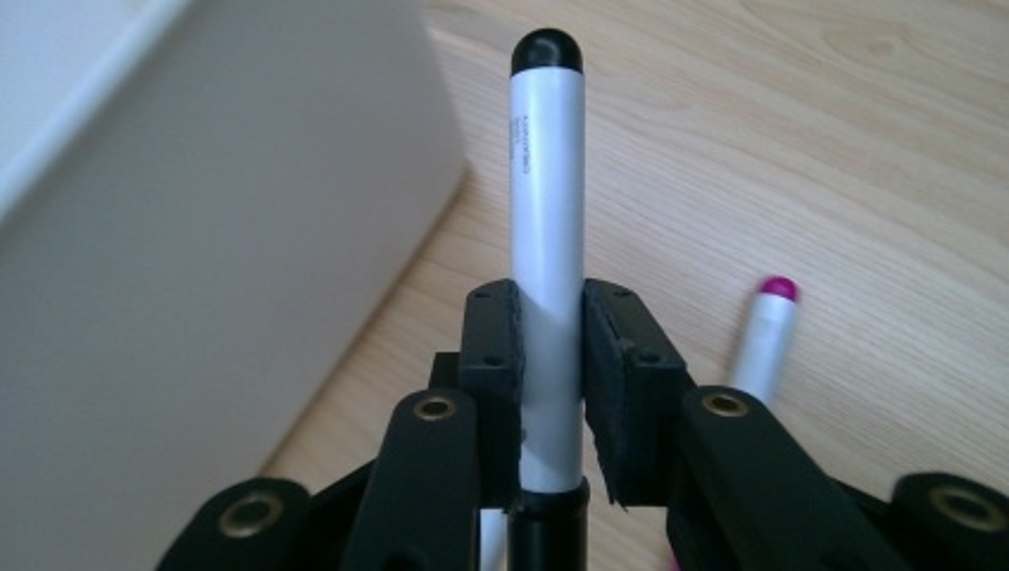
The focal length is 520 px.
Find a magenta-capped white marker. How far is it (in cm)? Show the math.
Pixel: (776, 300)
Opposite edges: (746, 332), (787, 343)
Apparent span = √((787 − 746)² + (343 − 332)²) = 42 px
Real span ≈ 1.5 cm
Distance = focal length × real span / apparent span = 520 × 1.5 / 42 = 18.6 cm
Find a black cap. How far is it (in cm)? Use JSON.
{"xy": [548, 48], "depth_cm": 9.1}
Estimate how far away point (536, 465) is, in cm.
9.3
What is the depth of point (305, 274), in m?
0.160
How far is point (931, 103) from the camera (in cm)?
21.1
